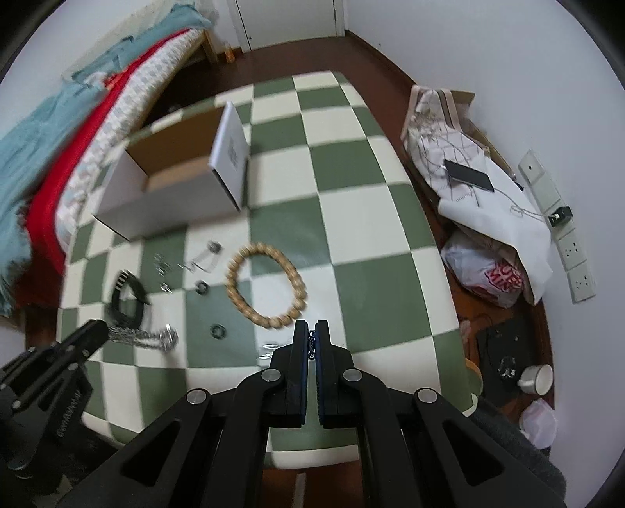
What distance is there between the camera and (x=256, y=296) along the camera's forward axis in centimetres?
20.7

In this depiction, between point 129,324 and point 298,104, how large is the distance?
0.367 m

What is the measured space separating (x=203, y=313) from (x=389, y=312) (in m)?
0.166

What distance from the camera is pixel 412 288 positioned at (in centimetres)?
19.5

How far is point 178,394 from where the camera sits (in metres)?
0.180

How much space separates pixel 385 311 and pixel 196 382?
18.0cm

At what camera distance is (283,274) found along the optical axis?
21.2 centimetres

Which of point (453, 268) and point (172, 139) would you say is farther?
point (453, 268)

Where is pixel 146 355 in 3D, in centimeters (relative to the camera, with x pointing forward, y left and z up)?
(19.6, 17.2, -9.4)

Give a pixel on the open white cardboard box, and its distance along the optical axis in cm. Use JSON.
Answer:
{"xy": [176, 195], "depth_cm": 19.8}

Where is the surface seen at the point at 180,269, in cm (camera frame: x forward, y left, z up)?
(22.6, 13.6, -0.4)

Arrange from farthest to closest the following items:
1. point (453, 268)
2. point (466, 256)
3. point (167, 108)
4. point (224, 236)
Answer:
point (167, 108)
point (453, 268)
point (466, 256)
point (224, 236)

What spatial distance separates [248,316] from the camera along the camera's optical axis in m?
0.197

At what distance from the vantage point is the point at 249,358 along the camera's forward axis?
189mm

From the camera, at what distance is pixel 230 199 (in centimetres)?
21.9

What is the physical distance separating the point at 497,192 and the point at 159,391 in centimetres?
77.9

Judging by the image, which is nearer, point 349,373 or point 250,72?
point 349,373

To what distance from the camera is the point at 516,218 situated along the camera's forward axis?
1.309 feet
